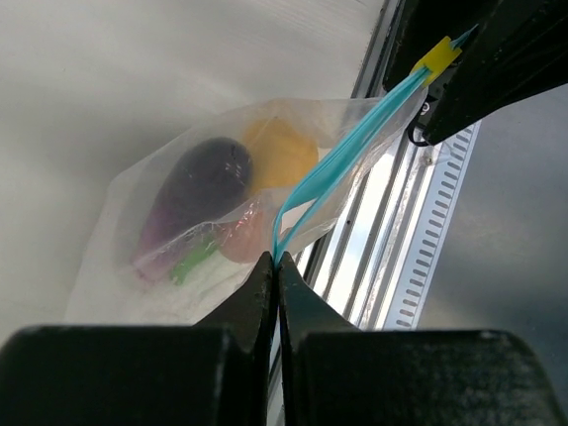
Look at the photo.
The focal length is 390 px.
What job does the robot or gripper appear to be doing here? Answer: It seems to be opening or closing a clear zip bag.
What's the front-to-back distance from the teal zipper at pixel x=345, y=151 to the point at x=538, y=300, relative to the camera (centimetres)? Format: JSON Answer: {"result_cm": 31.8}
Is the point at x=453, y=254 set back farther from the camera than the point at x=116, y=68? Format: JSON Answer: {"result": true}
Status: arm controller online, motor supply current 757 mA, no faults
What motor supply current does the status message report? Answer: 757 mA
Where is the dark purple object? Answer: In the translucent bag
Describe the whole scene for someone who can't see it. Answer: Dark gripper parts reach in from the bottom and the upper right, with a translucent bag between them. The bag has a blue-green strip and a yellow tab along its opening, and colorful items show through it. Behind it are a pale surface, a metal rail with a row of slots, and a gray area.
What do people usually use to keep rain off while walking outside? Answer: An umbrella
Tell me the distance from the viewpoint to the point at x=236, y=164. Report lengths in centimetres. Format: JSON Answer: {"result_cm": 32.7}
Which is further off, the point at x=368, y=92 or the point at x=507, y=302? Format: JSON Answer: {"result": "point at x=507, y=302"}
